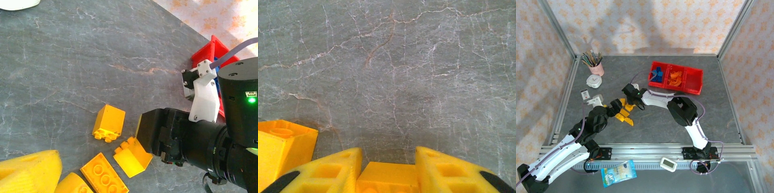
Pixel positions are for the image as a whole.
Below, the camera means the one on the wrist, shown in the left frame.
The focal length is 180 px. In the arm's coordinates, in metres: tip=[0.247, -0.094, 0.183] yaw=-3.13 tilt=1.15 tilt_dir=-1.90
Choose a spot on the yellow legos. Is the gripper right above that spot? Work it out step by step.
Yellow legos: at (109, 122)
Spot straight below the gripper: (67, 186)
Offset right in the picture: about 0.034 m
Offset up in the picture: about 0.081 m
Picture right, in the arm's axes = (cos(yaw), sin(yaw)) = (cos(-3.13), sin(-3.13)) = (-1.000, -0.012)
Picture up, in the arm's axes = (-sin(yaw), cos(yaw)) = (0.012, -1.000)
Move = offset right * picture right + offset up * picture up = 0.034 * (-1.000, -0.012) + 0.081 * (0.012, -1.000) = (-0.033, -0.081) m
New position = tip + move = (0.247, -0.094) + (-0.033, -0.081) = (0.214, -0.175) m
Length of the move = sqrt((-0.033)^2 + (-0.081)^2) = 0.087 m
Lined up (within 0.02 m)? 0.087 >= 0.02, so no
